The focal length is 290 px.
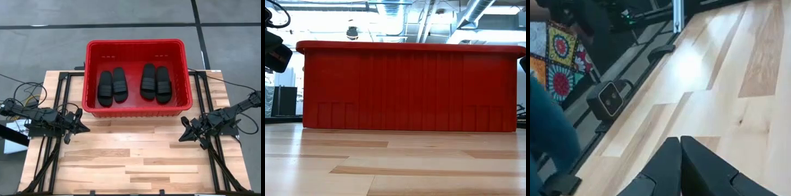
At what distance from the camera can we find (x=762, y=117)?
13.40 inches

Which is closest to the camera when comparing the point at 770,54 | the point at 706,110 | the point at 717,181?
the point at 717,181

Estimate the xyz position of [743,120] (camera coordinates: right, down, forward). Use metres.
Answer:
(0.099, 0.027, 0.350)

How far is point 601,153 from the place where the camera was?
0.398 metres

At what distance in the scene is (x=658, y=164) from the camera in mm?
79

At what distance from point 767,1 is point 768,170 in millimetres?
496

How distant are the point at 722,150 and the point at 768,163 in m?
0.052

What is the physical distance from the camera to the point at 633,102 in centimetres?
48.5

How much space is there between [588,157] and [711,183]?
13.97 inches

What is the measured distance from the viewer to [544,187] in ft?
1.193

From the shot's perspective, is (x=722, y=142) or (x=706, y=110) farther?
(x=706, y=110)

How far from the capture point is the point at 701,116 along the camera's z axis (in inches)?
15.18

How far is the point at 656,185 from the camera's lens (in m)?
0.066

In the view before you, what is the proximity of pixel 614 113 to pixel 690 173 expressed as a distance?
377 mm

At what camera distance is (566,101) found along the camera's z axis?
2661 mm

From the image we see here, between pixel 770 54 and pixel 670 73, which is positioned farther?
pixel 670 73

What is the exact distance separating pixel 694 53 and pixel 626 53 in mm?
2972

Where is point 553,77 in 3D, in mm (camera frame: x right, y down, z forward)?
(-952, -183, 2548)

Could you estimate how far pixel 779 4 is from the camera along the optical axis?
2.001 ft

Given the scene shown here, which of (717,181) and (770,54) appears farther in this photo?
(770,54)

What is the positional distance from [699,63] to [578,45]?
253.4 centimetres

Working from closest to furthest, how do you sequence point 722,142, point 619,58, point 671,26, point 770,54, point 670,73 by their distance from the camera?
point 722,142 → point 770,54 → point 670,73 → point 671,26 → point 619,58

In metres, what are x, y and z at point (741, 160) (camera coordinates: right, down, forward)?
(0.083, 0.064, 0.300)
